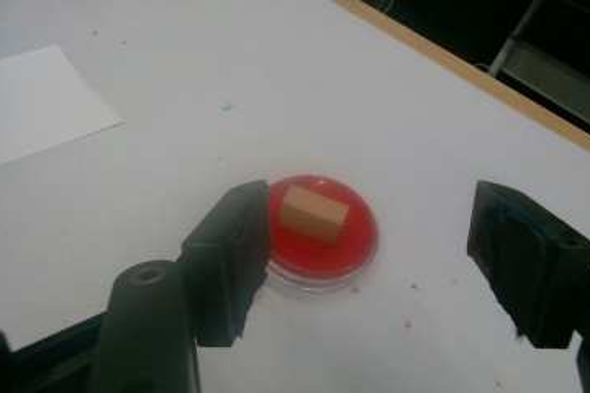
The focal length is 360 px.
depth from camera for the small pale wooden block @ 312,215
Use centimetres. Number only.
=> 19.3
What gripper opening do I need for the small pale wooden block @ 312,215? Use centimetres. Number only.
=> 2.4
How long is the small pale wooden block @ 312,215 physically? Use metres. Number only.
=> 0.034
